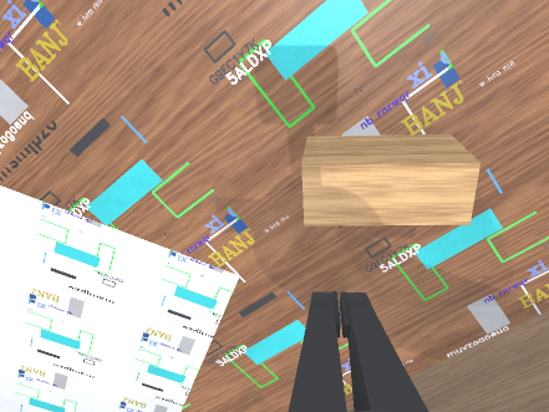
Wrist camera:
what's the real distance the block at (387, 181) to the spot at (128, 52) 6.0 inches
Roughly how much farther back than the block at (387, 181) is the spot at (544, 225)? 2.0 inches
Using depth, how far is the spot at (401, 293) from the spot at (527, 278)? 3.3 inches
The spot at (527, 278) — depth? 9.9 inches
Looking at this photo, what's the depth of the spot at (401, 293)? 10.5 inches
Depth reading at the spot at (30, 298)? 12.1 inches
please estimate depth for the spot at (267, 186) 9.7 inches
